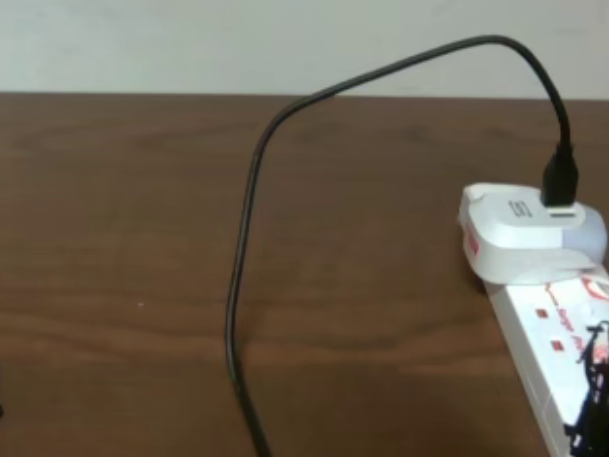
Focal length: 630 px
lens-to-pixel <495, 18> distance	57.4 centimeters
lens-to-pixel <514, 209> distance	34.7 centimeters
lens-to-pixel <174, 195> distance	45.4 centimeters
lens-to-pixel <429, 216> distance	43.5 centimeters
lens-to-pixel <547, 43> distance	58.8 centimeters
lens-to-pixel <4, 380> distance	31.3 centimeters
